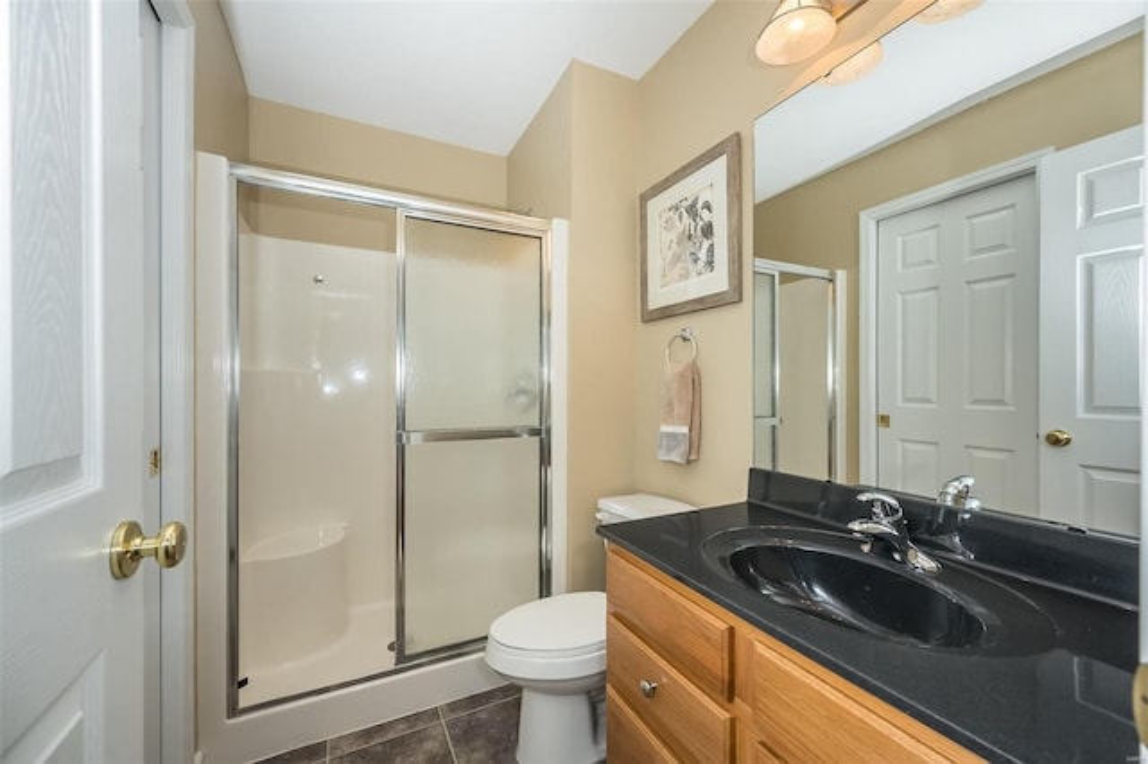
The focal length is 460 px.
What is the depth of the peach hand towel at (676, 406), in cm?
169.0
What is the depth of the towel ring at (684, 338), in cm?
172.5
